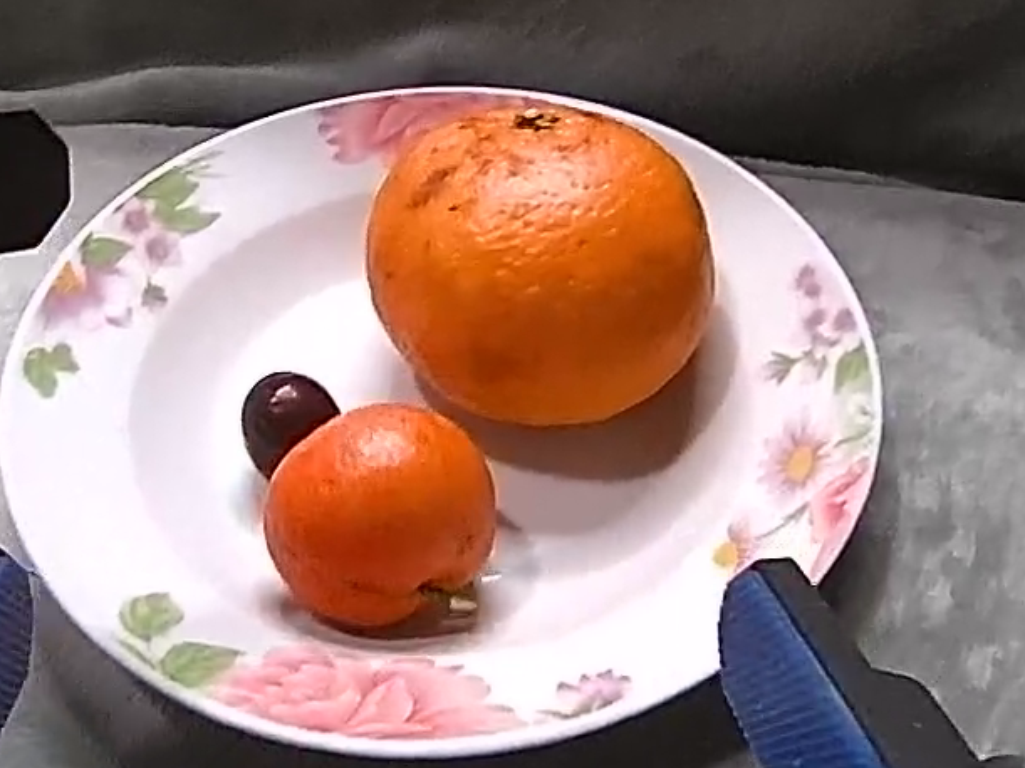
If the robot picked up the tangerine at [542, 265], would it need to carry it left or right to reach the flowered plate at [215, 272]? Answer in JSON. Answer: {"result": "left"}
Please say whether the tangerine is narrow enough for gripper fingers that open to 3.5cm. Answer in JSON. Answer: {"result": false}
